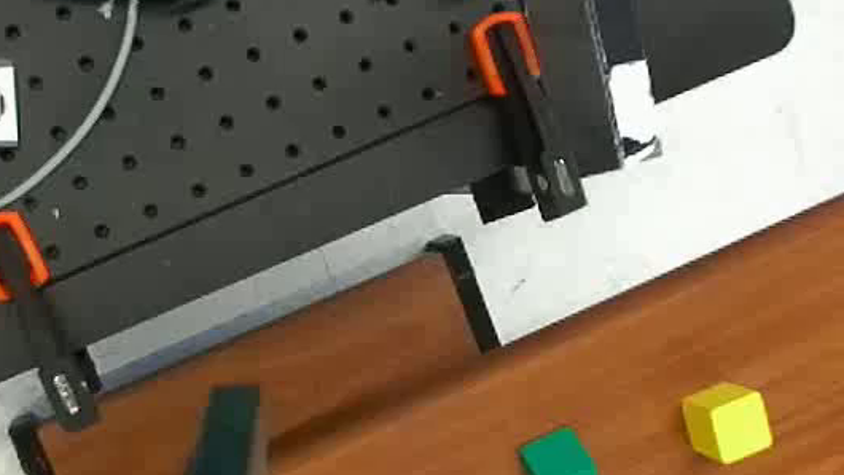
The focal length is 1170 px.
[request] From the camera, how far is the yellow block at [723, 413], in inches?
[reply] 22.7
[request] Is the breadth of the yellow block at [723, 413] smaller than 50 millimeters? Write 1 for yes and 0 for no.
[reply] 1
